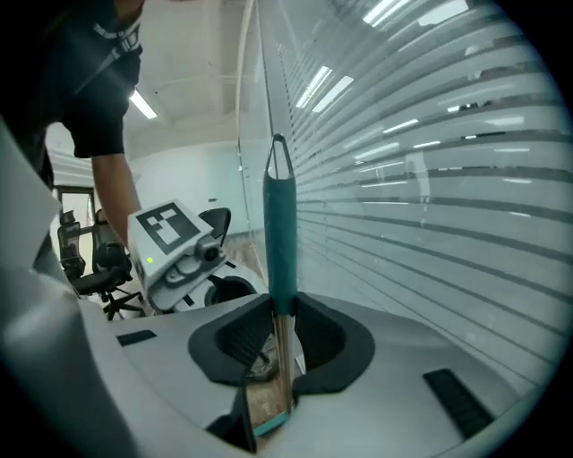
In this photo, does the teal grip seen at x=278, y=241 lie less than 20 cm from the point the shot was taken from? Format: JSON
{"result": true}
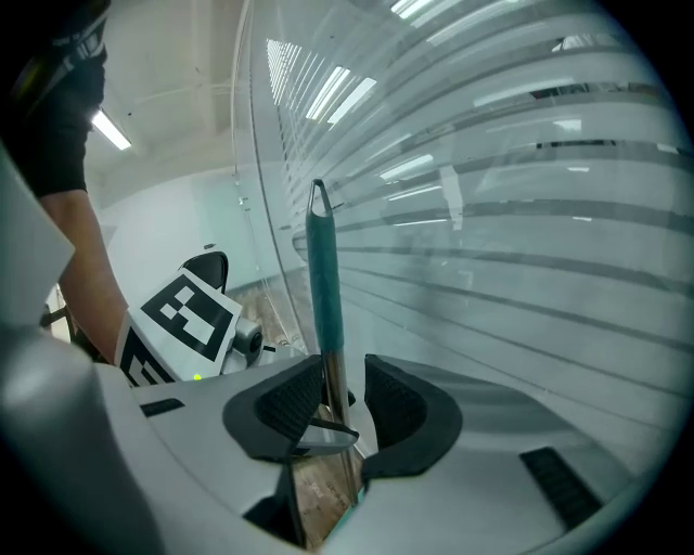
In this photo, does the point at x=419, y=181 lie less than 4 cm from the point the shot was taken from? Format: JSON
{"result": false}
